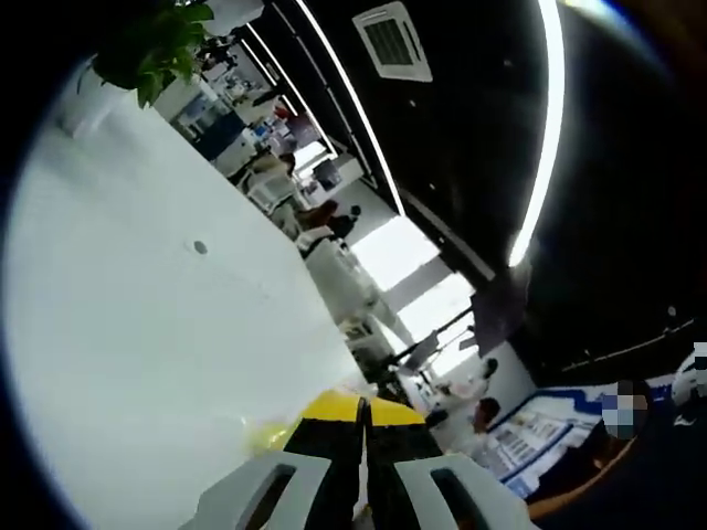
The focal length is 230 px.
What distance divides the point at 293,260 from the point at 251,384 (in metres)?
0.785

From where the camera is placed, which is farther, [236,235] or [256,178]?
[256,178]

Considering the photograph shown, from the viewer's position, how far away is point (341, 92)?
341.1 centimetres

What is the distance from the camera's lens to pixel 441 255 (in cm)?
526.0

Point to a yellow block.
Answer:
[343,406]

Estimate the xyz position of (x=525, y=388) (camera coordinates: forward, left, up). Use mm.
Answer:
(3467, -3096, -1932)

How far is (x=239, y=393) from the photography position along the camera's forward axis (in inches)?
11.64

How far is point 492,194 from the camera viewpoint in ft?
8.673

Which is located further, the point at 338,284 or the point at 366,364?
the point at 366,364

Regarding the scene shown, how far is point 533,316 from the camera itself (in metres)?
3.265

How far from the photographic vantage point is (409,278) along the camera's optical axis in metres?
5.270

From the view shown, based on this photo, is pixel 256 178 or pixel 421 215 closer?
pixel 256 178

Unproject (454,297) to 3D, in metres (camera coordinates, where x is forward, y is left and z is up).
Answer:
(4.844, -1.930, -0.196)

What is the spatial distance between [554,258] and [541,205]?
1155mm

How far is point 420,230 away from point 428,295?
5.596ft

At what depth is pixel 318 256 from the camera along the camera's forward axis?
4.146ft

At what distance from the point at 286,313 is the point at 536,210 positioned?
2071mm

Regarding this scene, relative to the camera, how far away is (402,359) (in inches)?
43.08
